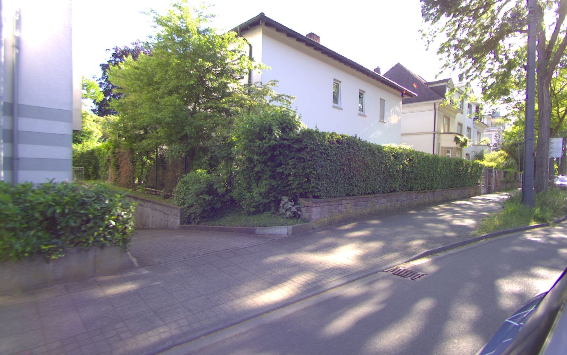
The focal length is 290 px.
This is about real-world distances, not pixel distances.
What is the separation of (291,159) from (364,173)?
236 centimetres

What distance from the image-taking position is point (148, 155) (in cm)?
1640

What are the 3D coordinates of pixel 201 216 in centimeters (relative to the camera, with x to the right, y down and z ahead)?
(-229, 121, 861)

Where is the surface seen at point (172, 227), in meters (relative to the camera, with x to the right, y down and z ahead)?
(-3.55, 1.69, 9.66)

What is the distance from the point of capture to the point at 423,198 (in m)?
11.9

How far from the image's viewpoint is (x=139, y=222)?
38.6ft

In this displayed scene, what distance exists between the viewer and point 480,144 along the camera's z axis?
38.2 meters

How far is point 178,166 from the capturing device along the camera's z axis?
1227 centimetres

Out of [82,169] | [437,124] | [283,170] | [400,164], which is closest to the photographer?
[283,170]

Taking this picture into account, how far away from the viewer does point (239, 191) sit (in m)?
8.40

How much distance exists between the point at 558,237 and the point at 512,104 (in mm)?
22772

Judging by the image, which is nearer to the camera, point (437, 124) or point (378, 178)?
point (378, 178)

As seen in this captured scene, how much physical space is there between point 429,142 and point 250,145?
1017 inches

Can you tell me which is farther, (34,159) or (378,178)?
(378,178)

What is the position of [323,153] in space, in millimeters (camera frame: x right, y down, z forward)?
(1037, -482, 6983)

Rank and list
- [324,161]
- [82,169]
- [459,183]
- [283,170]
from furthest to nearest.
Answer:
[82,169], [459,183], [283,170], [324,161]

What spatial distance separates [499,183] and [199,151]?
25.1 meters

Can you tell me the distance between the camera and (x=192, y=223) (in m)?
8.81

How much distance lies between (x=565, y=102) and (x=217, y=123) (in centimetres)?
2616

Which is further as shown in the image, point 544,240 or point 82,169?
point 82,169

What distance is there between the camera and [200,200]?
8110mm

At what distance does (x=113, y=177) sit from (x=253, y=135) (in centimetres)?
1427

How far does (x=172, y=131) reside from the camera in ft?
33.7
